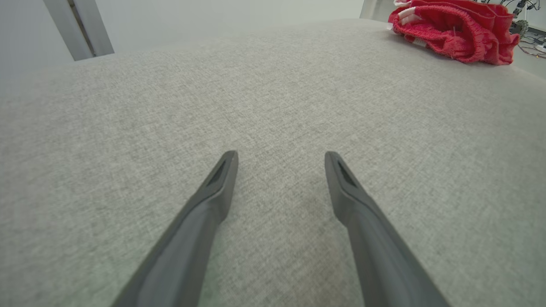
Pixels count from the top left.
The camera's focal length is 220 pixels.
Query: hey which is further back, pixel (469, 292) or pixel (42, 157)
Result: pixel (42, 157)
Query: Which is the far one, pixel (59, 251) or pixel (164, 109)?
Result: pixel (164, 109)
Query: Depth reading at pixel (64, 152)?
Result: about 4.2 in
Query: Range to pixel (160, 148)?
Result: about 4.5 in
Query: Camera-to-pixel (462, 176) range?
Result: about 4.8 in
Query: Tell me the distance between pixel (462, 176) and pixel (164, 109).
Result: about 7.3 in
